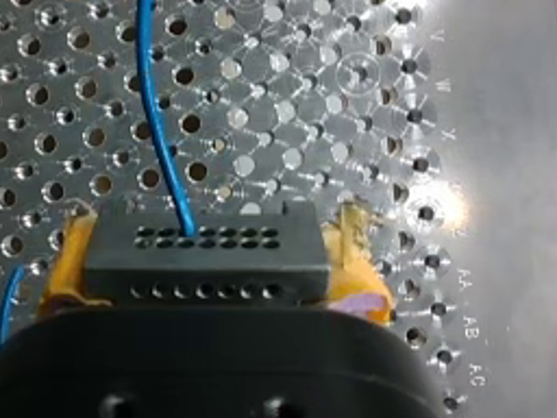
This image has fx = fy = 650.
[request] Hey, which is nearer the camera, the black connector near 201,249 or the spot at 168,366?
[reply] the spot at 168,366
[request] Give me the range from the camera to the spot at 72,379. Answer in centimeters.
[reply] 7.3 cm
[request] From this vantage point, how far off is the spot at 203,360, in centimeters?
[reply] 7.7 cm
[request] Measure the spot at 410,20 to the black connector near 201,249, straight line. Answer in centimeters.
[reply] 19.1 cm
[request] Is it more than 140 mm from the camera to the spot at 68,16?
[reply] yes
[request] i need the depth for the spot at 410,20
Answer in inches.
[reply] 10.7 in
